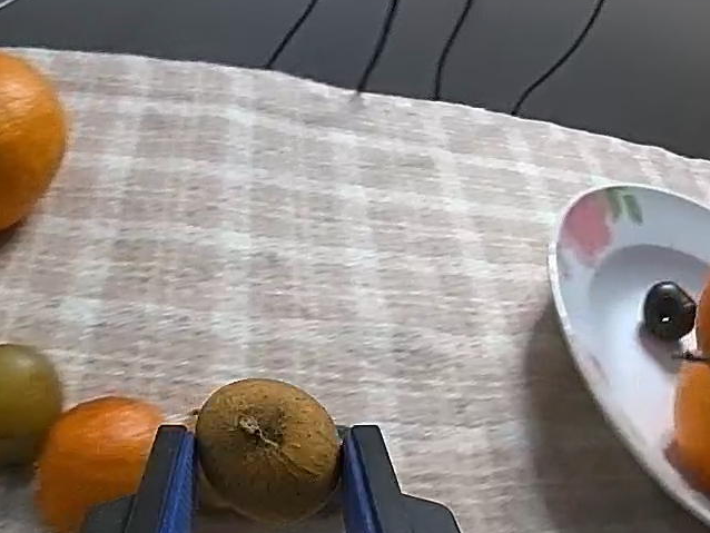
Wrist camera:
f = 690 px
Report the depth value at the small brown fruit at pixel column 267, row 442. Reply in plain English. It's roughly 11.3 cm from the lens.
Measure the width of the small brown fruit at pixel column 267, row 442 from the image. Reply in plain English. That'd be about 2.4 cm.
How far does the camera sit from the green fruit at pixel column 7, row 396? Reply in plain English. Roughly 15.8 cm from the viewpoint.
